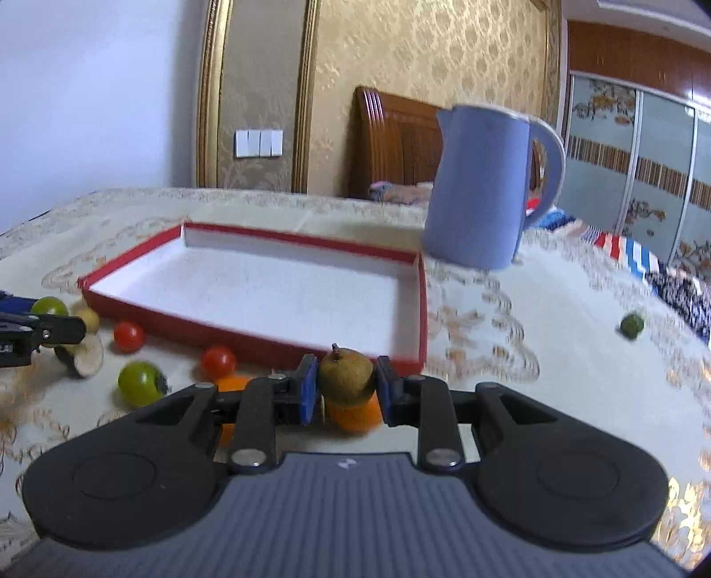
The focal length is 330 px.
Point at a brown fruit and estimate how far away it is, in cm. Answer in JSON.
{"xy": [346, 376], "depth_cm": 12.7}
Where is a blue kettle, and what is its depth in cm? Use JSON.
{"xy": [477, 219], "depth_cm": 43.2}
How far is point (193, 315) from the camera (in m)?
0.29
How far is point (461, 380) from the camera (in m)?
0.24
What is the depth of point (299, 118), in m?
1.09
